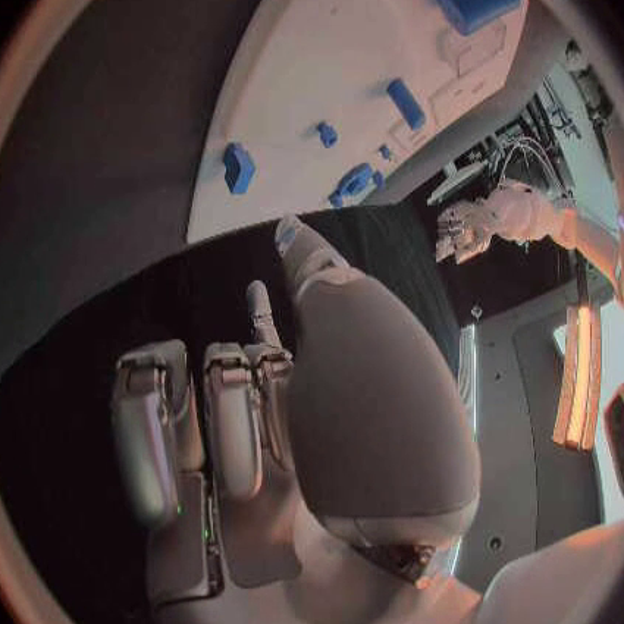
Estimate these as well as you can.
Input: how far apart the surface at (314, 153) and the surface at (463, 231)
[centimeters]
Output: 36.2 cm
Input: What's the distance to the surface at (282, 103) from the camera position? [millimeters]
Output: 98 mm
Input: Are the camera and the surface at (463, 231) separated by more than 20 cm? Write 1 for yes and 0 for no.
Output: 1
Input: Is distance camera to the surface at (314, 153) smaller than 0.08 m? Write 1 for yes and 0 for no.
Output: 0
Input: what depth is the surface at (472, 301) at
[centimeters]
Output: 225.6 cm
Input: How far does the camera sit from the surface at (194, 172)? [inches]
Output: 4.8 in
